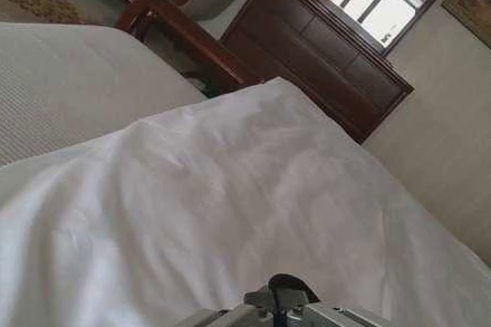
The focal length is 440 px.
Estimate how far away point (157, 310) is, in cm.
33.3
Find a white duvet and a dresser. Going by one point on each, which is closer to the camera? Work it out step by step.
White duvet: at (29, 267), depth ≈ 29.1 cm
Dresser: at (287, 36), depth ≈ 277.5 cm
Depths: 29.1 < 277.5
Answer: white duvet
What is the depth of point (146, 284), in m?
0.345
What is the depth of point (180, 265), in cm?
38.8
